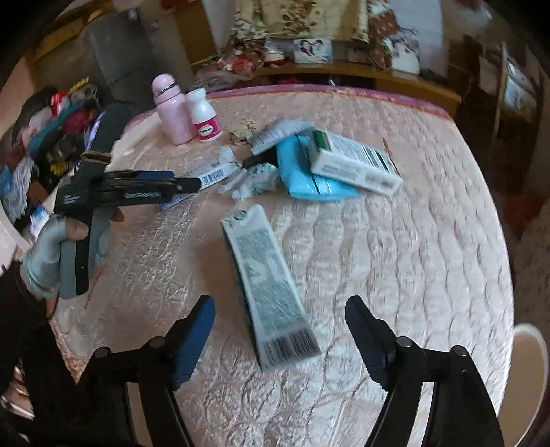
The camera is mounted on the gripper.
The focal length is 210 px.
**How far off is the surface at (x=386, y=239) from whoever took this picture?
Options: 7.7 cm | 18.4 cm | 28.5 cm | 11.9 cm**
18.4 cm

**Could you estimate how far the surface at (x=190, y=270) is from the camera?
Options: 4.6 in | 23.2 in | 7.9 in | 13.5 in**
7.9 in

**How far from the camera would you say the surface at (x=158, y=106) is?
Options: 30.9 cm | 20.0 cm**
30.9 cm

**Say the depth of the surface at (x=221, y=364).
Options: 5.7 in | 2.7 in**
5.7 in

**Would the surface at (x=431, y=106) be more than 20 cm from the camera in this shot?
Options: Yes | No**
Yes

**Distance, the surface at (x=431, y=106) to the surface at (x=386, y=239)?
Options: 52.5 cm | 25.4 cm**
52.5 cm

